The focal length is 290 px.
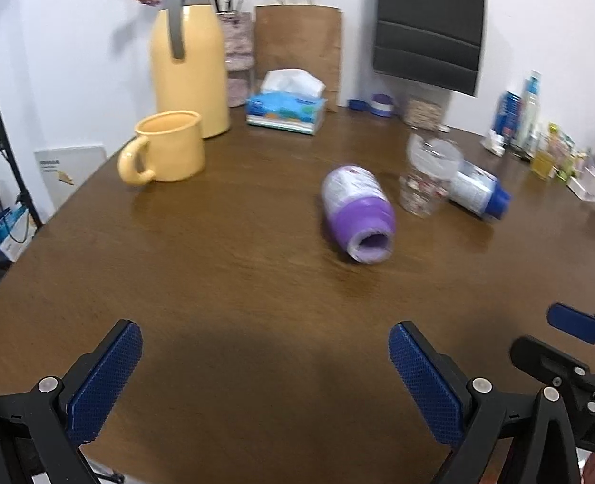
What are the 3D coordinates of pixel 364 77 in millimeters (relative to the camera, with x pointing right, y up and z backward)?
(186, 426, -669)

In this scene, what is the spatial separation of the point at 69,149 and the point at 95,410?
1164 mm

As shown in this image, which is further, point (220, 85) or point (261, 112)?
point (261, 112)

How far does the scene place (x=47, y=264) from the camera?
239mm

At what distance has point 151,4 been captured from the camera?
1.282ft

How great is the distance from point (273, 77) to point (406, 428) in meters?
0.607

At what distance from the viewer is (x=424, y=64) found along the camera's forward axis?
1.704 ft

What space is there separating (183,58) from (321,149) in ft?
0.912

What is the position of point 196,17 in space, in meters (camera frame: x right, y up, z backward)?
(-0.150, 0.360, -0.346)

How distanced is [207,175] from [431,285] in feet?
1.044

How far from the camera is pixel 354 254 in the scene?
271 mm

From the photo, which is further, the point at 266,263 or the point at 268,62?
the point at 268,62

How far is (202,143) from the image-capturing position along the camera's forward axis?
384 millimetres

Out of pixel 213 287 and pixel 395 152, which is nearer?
pixel 213 287

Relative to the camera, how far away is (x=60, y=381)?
0.056m

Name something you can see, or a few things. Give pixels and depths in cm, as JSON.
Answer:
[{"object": "yellow mug", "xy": [167, 153], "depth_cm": 34.4}, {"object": "tissue box", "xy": [286, 111], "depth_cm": 50.3}, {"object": "purple cup", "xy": [356, 213], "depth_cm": 25.8}, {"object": "yellow thermos", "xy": [190, 63], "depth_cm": 38.4}, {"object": "brown table", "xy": [219, 315], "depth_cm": 23.0}]

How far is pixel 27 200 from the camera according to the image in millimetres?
553

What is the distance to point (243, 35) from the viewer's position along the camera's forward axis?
529 millimetres
